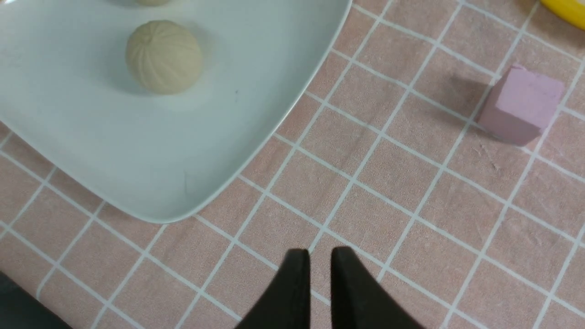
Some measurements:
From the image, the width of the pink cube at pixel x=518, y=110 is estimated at 0.04 m.
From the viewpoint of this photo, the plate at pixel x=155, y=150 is 0.30 m away.
